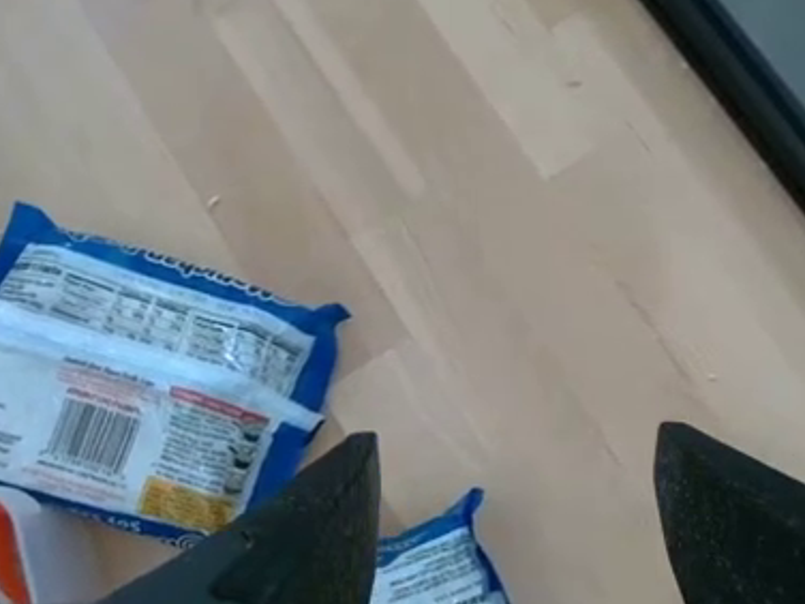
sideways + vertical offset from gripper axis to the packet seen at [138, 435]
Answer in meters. 0.127 m left, 0.066 m down
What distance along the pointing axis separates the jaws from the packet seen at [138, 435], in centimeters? around 13.5 cm
